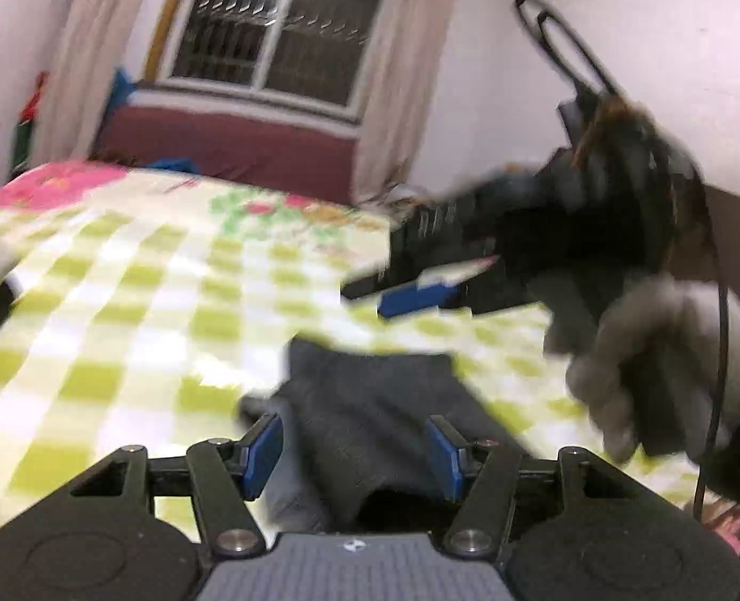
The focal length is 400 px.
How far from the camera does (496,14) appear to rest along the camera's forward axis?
2131mm

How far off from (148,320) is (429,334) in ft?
1.288

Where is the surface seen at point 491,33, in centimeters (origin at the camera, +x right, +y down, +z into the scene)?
(83.4, -182.8, 218.4)

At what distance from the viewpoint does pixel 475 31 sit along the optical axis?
7.170 ft

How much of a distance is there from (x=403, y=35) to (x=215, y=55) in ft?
3.999

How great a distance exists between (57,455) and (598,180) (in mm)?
341

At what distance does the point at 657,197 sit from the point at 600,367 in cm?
7.1

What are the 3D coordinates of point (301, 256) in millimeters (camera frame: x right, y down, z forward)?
(-133, -86, 772)

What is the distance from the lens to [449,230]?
0.158 m

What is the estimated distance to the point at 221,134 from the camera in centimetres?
202.4

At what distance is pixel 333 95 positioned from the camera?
2.389m

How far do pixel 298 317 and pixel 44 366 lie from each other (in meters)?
0.323

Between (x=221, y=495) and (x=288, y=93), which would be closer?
(x=221, y=495)

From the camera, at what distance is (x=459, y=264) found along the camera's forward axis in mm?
176

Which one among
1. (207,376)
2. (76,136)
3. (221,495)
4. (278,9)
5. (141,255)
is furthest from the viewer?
(278,9)

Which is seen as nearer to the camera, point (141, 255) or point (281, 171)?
point (141, 255)

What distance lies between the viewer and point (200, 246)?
0.662m

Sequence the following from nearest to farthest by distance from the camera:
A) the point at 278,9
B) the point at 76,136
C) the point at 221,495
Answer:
the point at 221,495
the point at 76,136
the point at 278,9

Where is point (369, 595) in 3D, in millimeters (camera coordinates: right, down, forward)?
(0, 41, 45)

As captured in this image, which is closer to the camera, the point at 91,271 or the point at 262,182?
the point at 91,271

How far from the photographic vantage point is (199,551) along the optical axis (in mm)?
51

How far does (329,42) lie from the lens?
7.431ft

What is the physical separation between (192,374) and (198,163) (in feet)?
6.646
